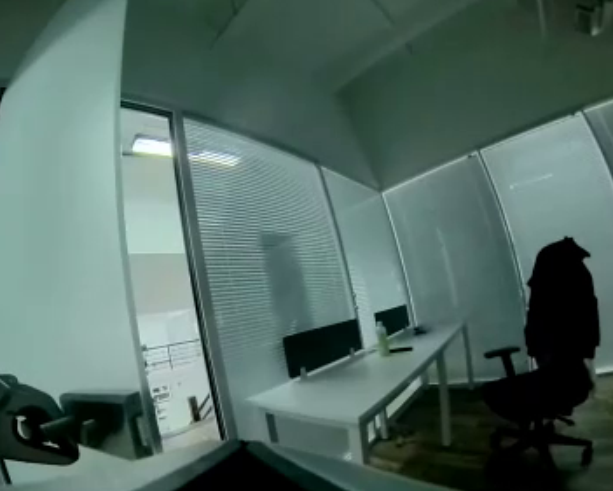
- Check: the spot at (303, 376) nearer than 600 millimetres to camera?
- no
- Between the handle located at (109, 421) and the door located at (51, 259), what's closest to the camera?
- the handle
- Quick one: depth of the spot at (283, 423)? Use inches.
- 44.1 inches
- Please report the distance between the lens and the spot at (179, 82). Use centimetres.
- 143.5 centimetres
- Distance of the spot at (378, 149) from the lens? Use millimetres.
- 3276 millimetres
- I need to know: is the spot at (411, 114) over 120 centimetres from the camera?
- yes
